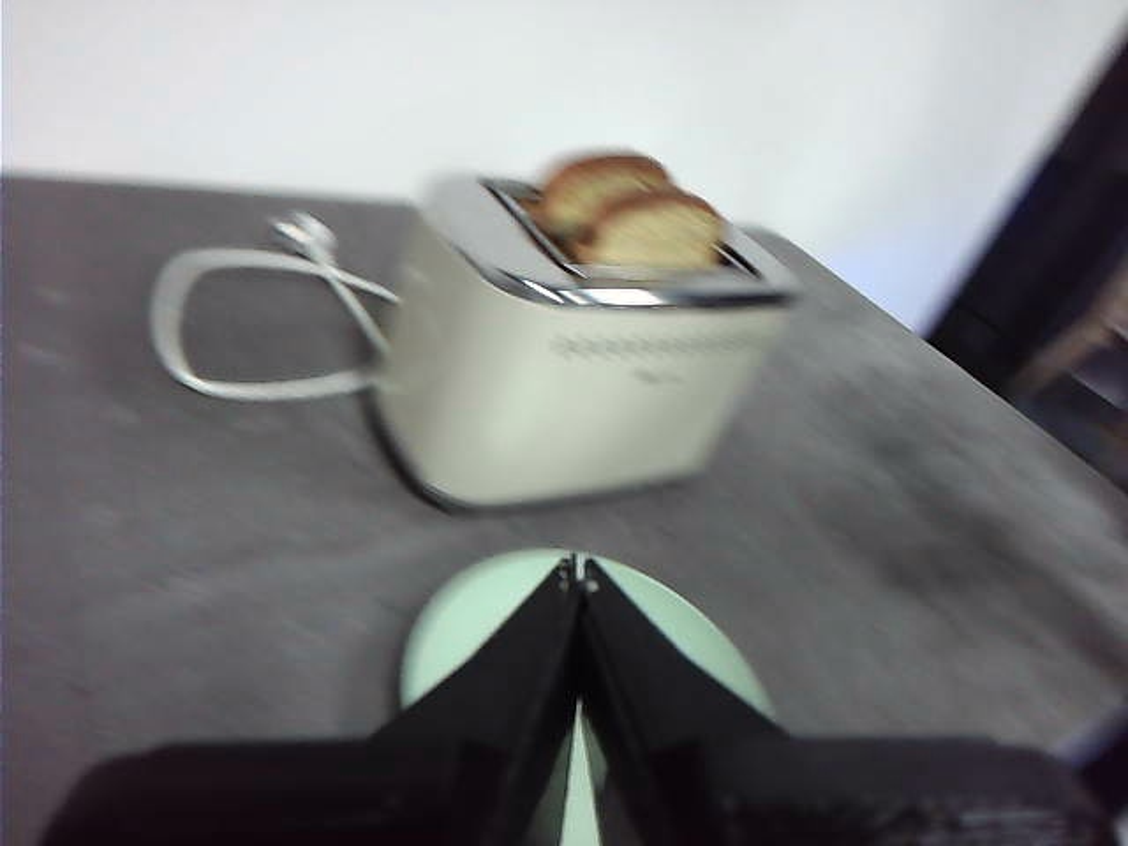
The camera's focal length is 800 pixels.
camera depth of the bread @ (667,228) - 0.47 metres
width across the bread @ (667,228) - 0.04 metres
